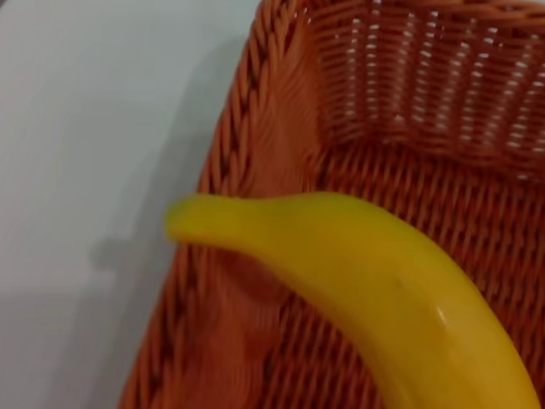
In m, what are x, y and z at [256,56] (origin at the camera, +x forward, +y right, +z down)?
(0.302, -0.007, -0.059)

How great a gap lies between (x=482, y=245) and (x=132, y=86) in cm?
21.5

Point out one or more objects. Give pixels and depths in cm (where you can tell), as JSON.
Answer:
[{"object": "banana", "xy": [402, 329]}, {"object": "basket", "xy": [501, 119], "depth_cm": 37.7}]

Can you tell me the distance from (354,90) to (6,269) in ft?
0.652

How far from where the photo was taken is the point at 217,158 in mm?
283

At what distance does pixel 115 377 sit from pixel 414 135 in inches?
7.69

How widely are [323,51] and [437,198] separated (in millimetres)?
100

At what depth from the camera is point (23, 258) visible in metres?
0.398

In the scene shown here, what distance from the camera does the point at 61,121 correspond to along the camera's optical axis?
1.414ft

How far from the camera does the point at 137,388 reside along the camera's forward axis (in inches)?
9.63

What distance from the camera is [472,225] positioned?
39.0 centimetres

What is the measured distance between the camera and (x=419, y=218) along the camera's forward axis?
1.283ft

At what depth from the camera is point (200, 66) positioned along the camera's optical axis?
449 millimetres

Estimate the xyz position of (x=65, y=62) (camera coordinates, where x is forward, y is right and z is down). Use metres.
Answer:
(0.447, -0.120, -0.083)

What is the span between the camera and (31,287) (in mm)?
392
